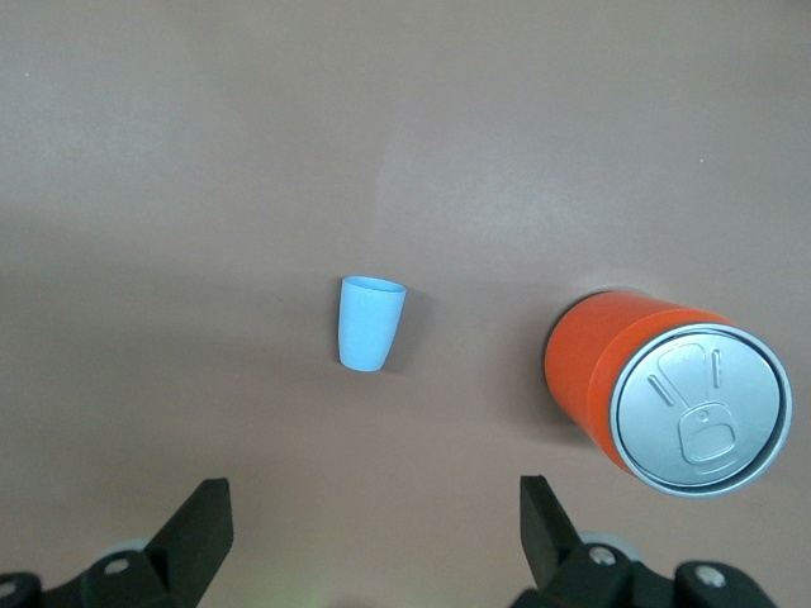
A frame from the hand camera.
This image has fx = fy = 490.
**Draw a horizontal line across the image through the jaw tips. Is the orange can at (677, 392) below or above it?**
The orange can at (677, 392) appears above the jaw tips in the image.

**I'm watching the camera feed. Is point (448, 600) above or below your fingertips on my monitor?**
Point (448, 600) appears below the fingertips in the image.

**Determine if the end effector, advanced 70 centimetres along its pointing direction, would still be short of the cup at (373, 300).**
No.

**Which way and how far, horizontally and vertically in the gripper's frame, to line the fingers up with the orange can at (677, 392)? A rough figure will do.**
The gripper should go 26 centimetres to the right and 5 centimetres down.

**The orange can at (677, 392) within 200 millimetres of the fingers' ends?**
No.

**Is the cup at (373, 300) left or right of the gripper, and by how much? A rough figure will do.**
Approximately 3 centimetres to the left.

